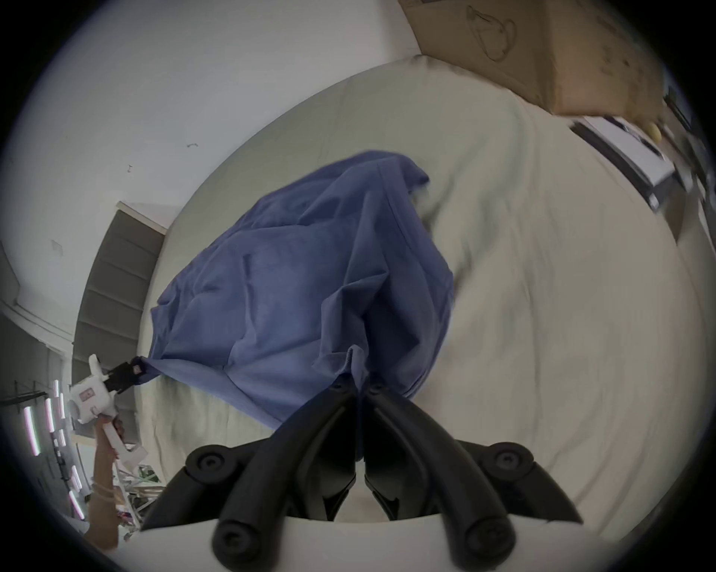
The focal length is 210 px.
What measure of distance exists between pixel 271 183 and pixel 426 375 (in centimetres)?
37.0

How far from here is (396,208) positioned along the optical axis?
0.17 metres

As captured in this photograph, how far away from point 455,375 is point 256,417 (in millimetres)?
196

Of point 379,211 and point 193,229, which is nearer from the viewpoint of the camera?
point 379,211

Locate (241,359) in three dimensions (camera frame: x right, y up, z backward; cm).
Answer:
(-13.3, -8.3, -21.1)

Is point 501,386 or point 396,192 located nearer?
point 501,386

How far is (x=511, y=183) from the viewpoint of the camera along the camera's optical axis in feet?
0.48

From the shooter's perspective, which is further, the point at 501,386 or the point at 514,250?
the point at 514,250

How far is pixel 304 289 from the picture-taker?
191 mm

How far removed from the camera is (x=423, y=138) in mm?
213

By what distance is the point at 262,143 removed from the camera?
1.588ft

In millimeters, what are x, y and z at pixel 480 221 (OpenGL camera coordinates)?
(101, 53, -151)

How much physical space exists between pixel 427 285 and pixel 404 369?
0.06 meters

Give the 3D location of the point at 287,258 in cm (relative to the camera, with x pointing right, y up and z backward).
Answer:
(-7.1, 2.8, -20.6)

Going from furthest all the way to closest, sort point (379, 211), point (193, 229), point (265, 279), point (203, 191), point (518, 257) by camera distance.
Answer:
point (203, 191), point (193, 229), point (265, 279), point (379, 211), point (518, 257)

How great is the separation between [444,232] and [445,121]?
0.19 metres

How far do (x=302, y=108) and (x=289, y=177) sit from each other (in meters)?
0.41

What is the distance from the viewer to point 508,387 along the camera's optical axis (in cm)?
10.6

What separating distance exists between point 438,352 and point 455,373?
0.73 inches

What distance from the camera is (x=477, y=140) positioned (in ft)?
0.59

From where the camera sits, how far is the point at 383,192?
0.573 feet

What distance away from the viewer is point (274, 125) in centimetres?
52.6

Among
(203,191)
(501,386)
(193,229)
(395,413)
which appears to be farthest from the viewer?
(203,191)
